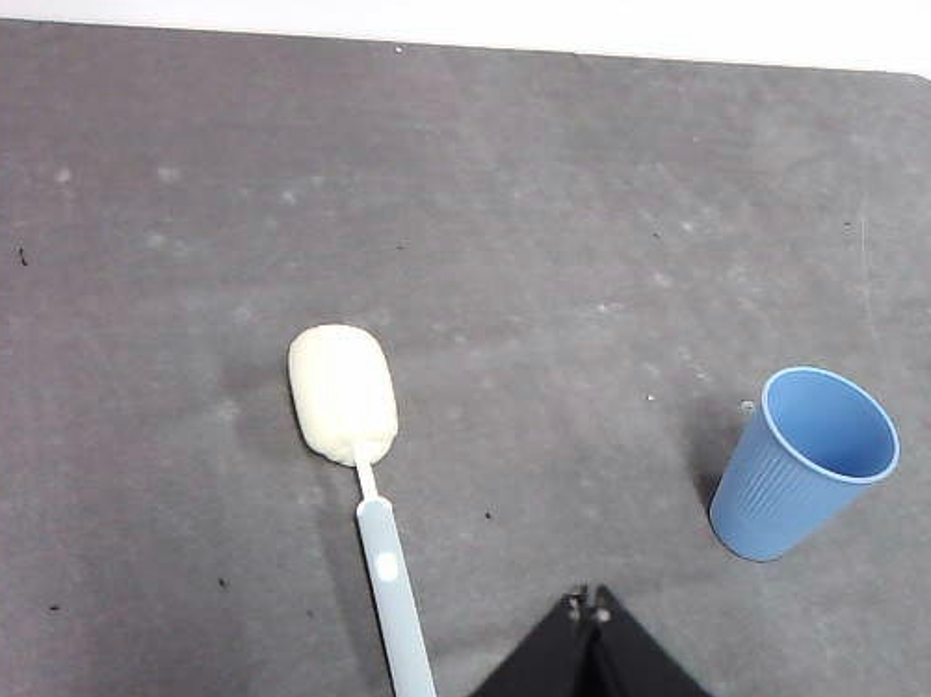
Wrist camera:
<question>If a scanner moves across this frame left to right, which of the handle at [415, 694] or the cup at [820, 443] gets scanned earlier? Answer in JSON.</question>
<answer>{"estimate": "the handle"}</answer>
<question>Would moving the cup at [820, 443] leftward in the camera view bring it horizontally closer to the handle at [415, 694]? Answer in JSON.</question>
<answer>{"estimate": "yes"}</answer>
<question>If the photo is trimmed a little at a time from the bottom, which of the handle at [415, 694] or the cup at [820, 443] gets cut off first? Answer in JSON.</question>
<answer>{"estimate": "the handle"}</answer>
